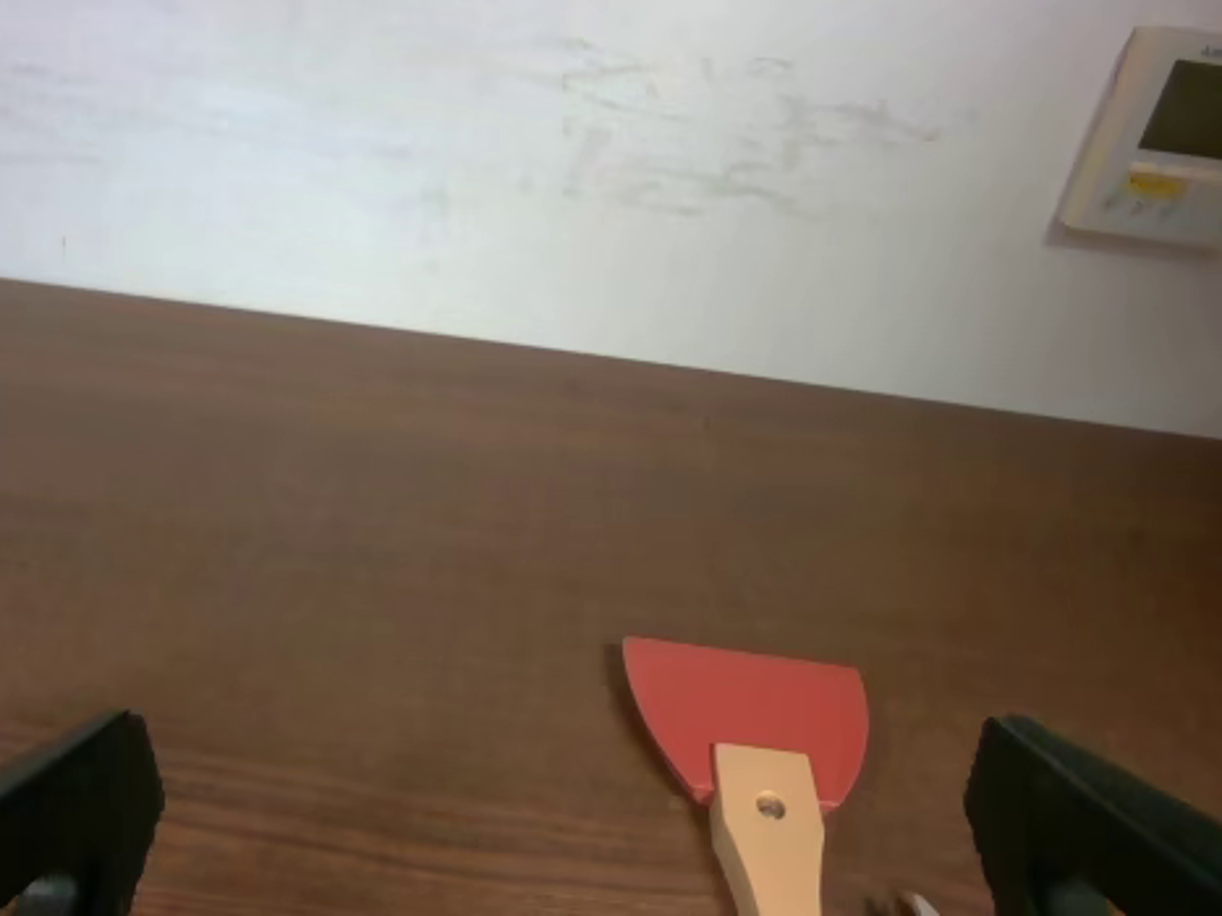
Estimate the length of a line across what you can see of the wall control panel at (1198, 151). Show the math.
Actual size: about 13.2 cm
Edge pixels: (1185, 245), (1215, 35)
Size in pixels = sqrt((1215 - 1185)^2 + (245 - 35)^2) = 212 px
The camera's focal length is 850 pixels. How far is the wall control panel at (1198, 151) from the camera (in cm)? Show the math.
Depth = focal length * actual size / size in pixels = 850 * 13.2 / 212 = 52.9 cm
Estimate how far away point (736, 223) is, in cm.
58.4
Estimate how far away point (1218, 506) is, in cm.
55.4
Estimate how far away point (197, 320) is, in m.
0.60
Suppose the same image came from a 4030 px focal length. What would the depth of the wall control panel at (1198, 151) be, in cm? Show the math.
Depth = focal length * actual size / size in pixels = 4030 * 13.2 / 212 = 250.9 cm
